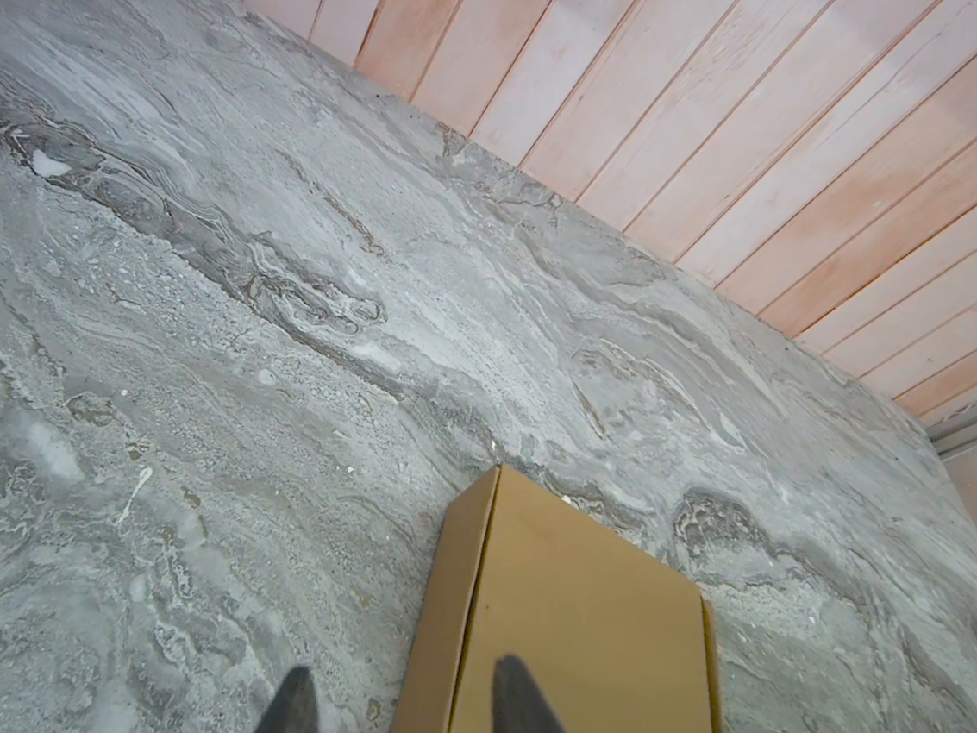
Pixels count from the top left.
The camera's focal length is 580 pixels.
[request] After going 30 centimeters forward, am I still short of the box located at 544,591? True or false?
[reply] False.
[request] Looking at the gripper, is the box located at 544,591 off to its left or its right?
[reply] Right.
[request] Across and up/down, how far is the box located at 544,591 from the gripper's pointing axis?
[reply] 7.2 centimeters to the right; 13.5 centimeters down.
